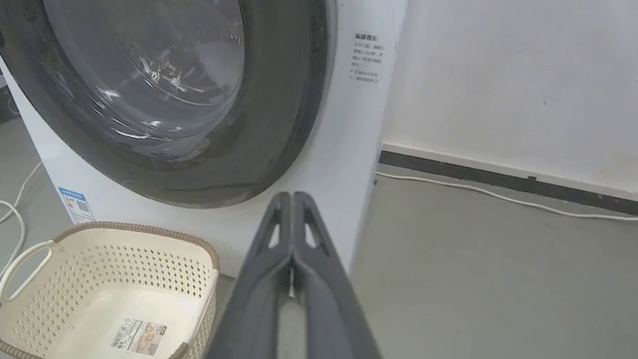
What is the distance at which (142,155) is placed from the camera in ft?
1.511

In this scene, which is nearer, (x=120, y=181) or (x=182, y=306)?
(x=120, y=181)

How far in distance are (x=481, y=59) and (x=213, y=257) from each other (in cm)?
72.7

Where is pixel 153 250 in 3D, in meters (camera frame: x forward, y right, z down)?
(0.587, -0.296, 0.127)

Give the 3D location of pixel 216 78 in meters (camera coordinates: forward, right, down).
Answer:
(0.454, -0.139, -0.137)

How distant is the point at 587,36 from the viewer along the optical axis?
2.456 feet

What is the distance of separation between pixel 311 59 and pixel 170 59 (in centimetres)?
25.8

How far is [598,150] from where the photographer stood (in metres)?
0.871

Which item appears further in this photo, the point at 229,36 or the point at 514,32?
the point at 514,32

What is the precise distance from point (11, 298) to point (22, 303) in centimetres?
2.2

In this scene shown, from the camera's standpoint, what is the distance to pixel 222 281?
65.8 cm

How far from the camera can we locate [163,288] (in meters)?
0.628

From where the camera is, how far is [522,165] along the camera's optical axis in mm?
937

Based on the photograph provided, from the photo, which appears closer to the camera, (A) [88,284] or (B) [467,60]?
(A) [88,284]

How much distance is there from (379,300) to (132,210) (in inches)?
19.94

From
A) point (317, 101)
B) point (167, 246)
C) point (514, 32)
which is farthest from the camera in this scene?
point (514, 32)

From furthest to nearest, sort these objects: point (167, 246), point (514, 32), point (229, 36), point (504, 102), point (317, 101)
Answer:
point (504, 102), point (514, 32), point (167, 246), point (229, 36), point (317, 101)

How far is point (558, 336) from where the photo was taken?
0.652 meters

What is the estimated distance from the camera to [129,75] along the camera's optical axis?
0.495 meters

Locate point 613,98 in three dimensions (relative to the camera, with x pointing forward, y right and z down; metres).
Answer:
(0.802, 0.650, -0.178)

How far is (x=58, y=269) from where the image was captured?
1.767ft

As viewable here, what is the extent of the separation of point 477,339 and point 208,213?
52.8 cm

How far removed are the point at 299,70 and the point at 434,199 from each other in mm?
720
